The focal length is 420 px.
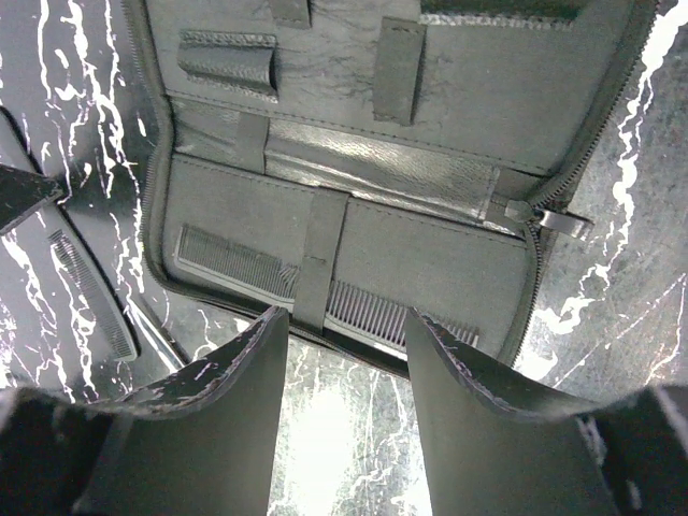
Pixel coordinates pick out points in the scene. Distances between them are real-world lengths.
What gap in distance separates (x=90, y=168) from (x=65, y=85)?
53 millimetres

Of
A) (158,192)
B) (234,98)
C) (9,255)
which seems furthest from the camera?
(9,255)

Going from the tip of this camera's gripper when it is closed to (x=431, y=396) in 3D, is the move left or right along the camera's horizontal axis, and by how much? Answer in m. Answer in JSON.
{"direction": "right", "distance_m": 0.022}

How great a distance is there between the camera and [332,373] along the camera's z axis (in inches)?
10.50

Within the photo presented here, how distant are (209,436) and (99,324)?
0.32 m

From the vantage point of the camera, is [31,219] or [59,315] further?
[59,315]

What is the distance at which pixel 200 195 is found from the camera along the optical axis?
0.24 meters

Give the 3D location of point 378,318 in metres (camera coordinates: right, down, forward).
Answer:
(0.016, 0.030, 0.224)

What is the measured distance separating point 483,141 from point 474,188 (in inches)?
0.85

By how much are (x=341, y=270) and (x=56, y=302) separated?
0.868ft

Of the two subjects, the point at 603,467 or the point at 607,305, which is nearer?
the point at 603,467

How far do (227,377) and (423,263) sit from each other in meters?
0.14

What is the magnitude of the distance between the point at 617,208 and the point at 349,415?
0.631 ft

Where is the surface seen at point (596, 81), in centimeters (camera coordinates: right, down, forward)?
(9.1, -6.7, 15.4)

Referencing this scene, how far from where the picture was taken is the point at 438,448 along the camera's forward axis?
0.10 m

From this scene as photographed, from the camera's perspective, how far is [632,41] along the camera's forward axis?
0.486 feet

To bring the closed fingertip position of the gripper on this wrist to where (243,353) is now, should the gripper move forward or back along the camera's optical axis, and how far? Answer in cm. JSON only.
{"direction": "back", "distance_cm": 4.9}

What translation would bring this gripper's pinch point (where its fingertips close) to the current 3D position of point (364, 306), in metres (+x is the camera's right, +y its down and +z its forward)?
(0.011, 0.004, 0.077)

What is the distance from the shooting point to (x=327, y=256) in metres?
0.23

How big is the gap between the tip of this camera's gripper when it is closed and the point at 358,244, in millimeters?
76

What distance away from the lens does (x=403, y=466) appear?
0.889ft

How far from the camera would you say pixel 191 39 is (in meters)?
0.20

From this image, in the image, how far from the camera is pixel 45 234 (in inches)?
12.58

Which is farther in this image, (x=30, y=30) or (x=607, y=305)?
(x=30, y=30)

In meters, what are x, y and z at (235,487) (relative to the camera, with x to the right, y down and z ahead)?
(-0.022, 0.045, 0.083)

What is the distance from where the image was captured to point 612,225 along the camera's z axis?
0.19 m

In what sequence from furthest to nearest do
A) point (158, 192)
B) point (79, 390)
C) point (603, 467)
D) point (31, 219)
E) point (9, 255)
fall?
1. point (79, 390)
2. point (9, 255)
3. point (31, 219)
4. point (158, 192)
5. point (603, 467)
